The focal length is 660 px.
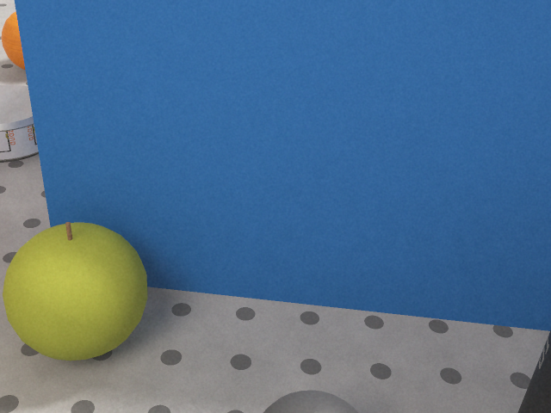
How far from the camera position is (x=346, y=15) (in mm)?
318

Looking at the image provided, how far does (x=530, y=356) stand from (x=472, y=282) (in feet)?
0.18

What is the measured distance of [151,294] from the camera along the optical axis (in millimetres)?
420

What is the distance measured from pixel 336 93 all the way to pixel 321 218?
0.08m

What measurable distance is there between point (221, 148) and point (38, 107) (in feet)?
0.34

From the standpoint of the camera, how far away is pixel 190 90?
348mm

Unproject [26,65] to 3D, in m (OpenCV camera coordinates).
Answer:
(-0.131, -0.074, 0.349)

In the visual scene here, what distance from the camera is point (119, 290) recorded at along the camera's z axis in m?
0.34

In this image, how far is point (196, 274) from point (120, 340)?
0.07 meters

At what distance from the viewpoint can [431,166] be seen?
35.9 centimetres

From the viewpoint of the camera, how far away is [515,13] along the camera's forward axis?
0.31 meters

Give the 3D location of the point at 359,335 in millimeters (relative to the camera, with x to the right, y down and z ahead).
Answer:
(51, 78, 401)

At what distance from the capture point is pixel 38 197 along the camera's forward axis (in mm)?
503

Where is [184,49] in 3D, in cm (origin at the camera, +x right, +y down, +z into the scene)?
(-4.6, -7.9, 33.5)

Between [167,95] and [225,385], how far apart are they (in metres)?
0.16

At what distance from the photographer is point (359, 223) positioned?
38.4 cm

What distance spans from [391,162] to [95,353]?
0.19 metres

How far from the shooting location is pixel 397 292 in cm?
40.9
